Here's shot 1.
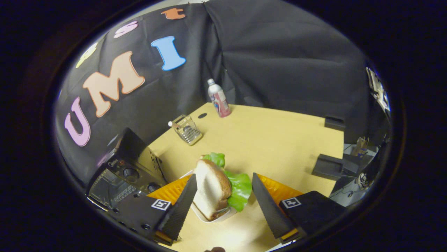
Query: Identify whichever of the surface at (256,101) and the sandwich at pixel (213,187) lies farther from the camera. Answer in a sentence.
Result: In this photo, of the surface at (256,101) and the sandwich at pixel (213,187), the more distant one is the surface at (256,101).
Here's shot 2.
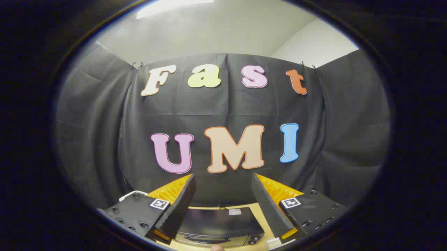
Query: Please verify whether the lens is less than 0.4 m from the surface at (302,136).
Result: no
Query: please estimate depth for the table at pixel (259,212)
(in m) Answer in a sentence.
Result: Relative to the camera, the table at pixel (259,212) sits at a depth of 0.528 m.
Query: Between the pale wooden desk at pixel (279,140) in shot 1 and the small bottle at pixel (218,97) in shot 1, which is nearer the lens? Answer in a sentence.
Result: Between the small bottle at pixel (218,97) in shot 1 and the pale wooden desk at pixel (279,140) in shot 1, the one that comes first in depth is the pale wooden desk.
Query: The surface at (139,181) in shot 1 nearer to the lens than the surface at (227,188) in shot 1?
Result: no
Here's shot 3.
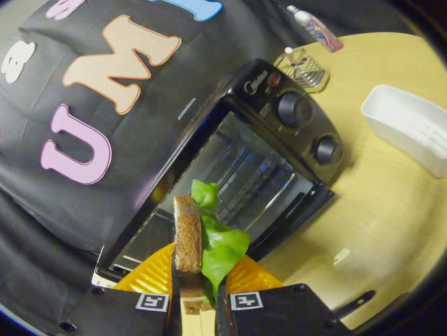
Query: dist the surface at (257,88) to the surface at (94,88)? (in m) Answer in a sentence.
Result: From the surface at (257,88) to the surface at (94,88) it is 0.610 m.
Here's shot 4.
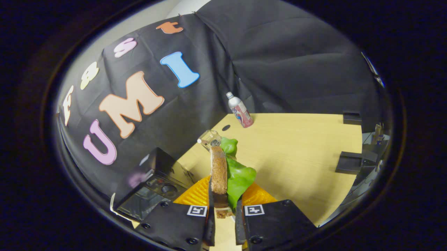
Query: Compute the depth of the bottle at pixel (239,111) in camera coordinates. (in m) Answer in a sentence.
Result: From the lens, the bottle at pixel (239,111) is about 0.490 m away.
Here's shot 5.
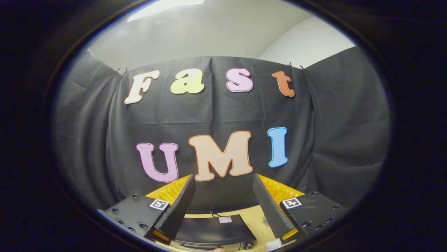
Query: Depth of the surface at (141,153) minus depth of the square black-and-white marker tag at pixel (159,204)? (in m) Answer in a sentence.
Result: The extra depth of the surface at (141,153) over the square black-and-white marker tag at pixel (159,204) is 0.505 m.
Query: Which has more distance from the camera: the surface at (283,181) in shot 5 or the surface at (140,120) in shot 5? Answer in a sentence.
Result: Ranking the surface at (140,120) in shot 5 and the surface at (283,181) in shot 5 by depth, the farther comes out as the surface at (283,181) in shot 5.
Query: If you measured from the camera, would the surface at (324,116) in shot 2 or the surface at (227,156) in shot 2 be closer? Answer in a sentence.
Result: Comparing the surface at (324,116) in shot 2 and the surface at (227,156) in shot 2, the smaller distance from the camera belongs to the surface at (227,156) in shot 2.
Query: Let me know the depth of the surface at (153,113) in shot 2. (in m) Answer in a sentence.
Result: The surface at (153,113) in shot 2 is at a depth of 0.663 m.
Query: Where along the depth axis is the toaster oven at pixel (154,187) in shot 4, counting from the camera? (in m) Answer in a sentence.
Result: The camera sees the toaster oven at pixel (154,187) in shot 4 at a depth of 0.173 m.
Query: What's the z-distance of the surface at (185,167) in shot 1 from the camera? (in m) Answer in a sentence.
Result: In camera coordinates, the surface at (185,167) in shot 1 has a depth of 0.317 m.
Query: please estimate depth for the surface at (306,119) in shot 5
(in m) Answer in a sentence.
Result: The range from the camera to the surface at (306,119) in shot 5 is 0.797 m.
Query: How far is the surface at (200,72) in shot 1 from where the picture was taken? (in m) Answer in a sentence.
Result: The distance between the lens and the surface at (200,72) in shot 1 is 0.705 m.
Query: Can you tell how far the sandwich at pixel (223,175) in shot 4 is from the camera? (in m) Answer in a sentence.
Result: Relative to the camera, the sandwich at pixel (223,175) in shot 4 sits at a depth of 0.100 m.
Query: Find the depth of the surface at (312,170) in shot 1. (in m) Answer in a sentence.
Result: The depth of the surface at (312,170) in shot 1 is 0.189 m.
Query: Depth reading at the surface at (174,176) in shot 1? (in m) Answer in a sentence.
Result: From where the picture was taken, the surface at (174,176) in shot 1 is about 0.301 m away.
